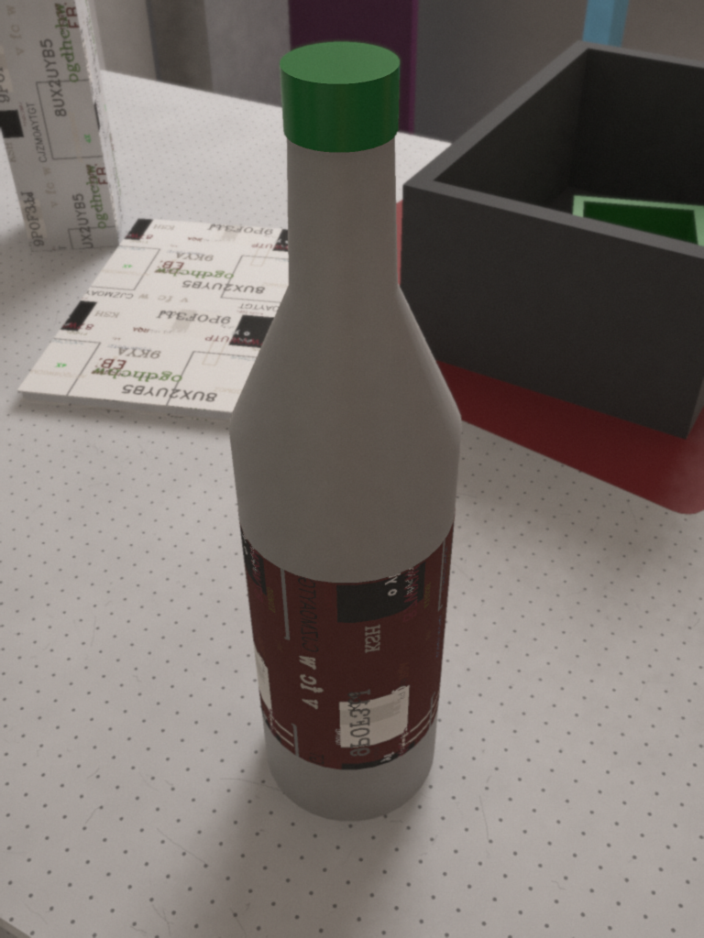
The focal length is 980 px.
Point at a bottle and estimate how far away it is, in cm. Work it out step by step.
Pixel: (346, 463)
Edges: (230, 444), (460, 418)
Apparent size = √((460 - 230)² + (444 - 418)²) = 231 px
True size ≈ 7.4 cm
Distance = focal length · true size / apparent size = 980 · 7.4 / 231 = 31.4 cm
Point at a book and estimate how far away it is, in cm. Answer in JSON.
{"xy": [168, 322], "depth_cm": 68.8}
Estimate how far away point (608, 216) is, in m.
0.735
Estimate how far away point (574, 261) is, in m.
0.571
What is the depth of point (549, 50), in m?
3.227
